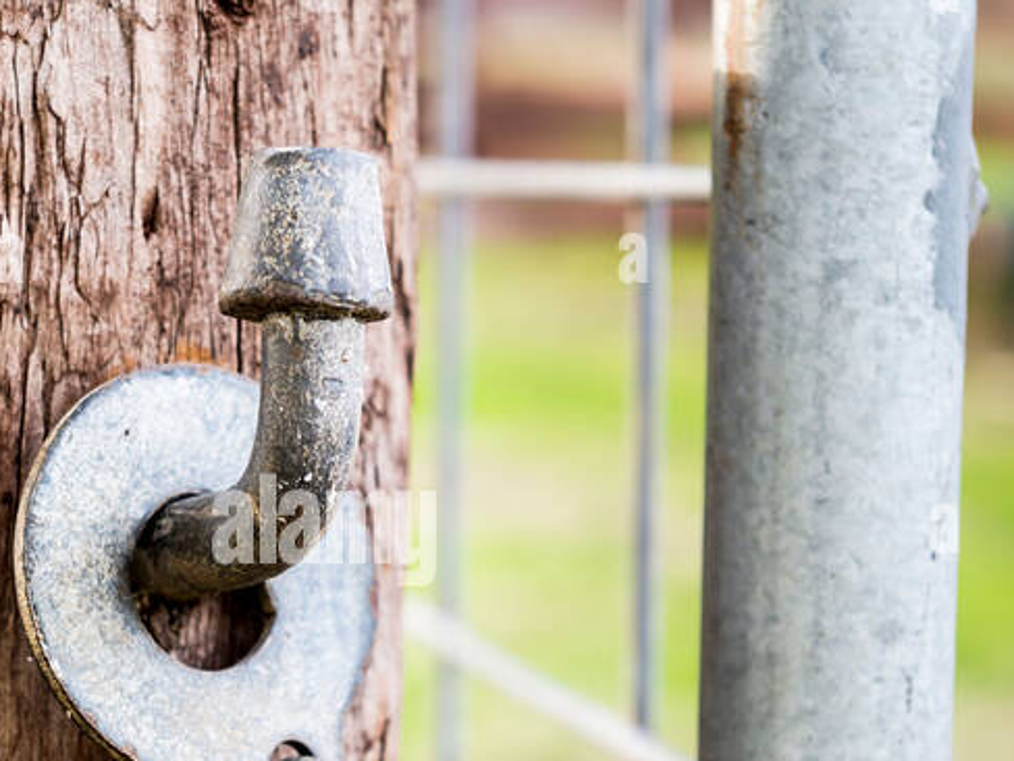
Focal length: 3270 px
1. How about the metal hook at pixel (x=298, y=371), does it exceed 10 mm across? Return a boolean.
True
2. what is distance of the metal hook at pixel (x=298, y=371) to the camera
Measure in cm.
47.0 cm
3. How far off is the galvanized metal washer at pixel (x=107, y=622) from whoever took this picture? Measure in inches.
19.4 in
